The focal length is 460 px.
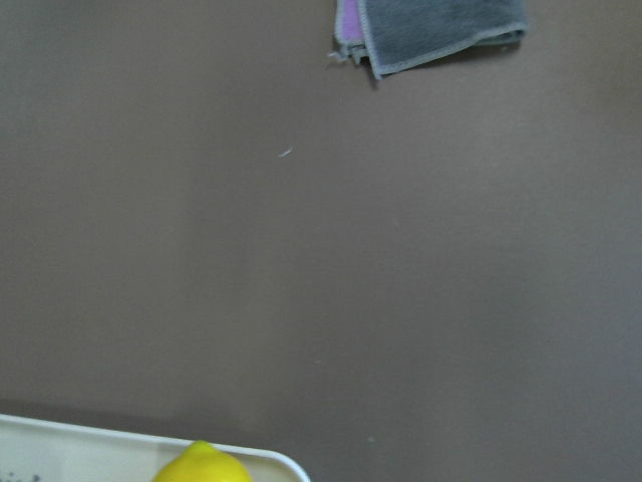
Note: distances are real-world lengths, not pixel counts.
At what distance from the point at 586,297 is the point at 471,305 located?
6.8 cm

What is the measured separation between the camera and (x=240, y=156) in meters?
0.34

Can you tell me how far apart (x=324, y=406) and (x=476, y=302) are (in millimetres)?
116

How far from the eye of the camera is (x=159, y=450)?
0.30 metres

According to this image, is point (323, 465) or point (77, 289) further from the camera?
point (77, 289)

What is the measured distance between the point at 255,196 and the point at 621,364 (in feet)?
0.83

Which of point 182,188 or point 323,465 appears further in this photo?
point 182,188

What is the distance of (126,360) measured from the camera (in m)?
0.32

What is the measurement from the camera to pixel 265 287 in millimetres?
314

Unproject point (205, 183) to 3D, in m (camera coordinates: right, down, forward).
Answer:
(-0.085, -0.041, 0.337)

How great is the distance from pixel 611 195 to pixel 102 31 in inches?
15.74

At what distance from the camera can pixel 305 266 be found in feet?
1.03

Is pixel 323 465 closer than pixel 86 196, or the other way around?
pixel 323 465

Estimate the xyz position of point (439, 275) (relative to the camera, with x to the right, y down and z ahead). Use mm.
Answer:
(76, 23, 298)

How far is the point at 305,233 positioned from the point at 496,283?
128 millimetres

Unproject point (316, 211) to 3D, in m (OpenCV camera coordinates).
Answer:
(-0.004, -0.019, 0.320)

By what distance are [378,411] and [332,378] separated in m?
0.04

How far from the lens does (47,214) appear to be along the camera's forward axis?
35.1 centimetres

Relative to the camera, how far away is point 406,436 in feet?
0.92

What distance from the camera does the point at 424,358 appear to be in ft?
0.95

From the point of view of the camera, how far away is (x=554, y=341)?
11.02 inches
